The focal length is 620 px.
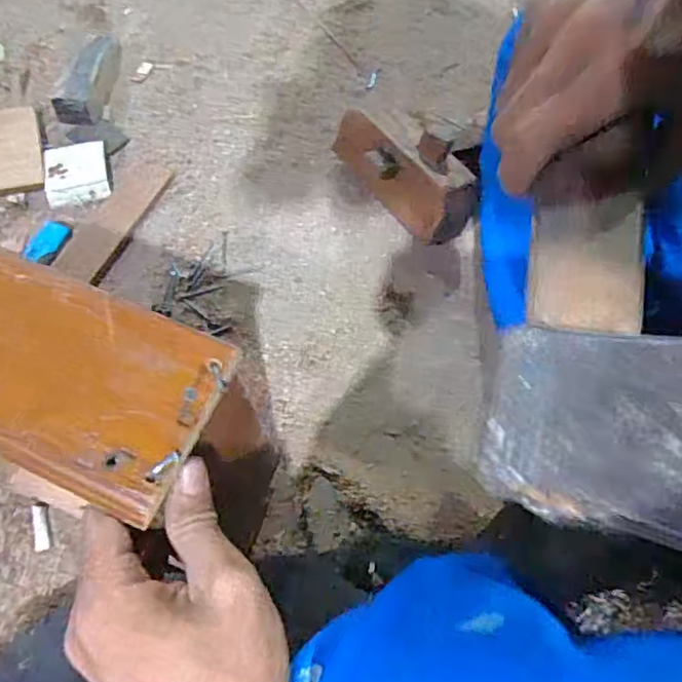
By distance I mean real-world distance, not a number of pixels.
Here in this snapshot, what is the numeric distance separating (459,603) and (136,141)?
0.52 m

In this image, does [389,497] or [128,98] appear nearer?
[389,497]

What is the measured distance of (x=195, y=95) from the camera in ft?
1.99

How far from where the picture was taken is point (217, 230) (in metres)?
0.53

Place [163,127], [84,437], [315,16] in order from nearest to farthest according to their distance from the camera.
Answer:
1. [84,437]
2. [163,127]
3. [315,16]

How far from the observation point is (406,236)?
533mm

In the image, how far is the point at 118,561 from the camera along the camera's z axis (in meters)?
0.25

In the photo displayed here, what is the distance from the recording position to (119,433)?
271mm

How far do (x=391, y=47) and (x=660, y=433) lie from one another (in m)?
0.57

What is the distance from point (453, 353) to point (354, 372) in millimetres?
80

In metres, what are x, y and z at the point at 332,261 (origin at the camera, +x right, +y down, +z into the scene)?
(-0.008, -0.069, 0.530)

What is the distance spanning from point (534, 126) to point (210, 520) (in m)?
0.21

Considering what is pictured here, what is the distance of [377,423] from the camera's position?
1.558ft

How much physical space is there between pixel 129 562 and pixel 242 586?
0.154 ft

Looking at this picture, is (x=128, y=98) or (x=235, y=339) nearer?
(x=235, y=339)

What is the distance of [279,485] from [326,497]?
0.04 metres

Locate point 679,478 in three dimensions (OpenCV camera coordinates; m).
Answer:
(0.101, 0.041, 0.192)

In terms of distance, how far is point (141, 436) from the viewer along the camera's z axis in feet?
0.89

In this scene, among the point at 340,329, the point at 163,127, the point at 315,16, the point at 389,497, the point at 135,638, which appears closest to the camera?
the point at 135,638

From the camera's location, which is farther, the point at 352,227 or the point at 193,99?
the point at 193,99

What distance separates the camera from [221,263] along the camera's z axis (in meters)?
0.52

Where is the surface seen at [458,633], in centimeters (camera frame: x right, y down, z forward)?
(3.4, 8.6, 19.0)

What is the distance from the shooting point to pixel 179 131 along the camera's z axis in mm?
582
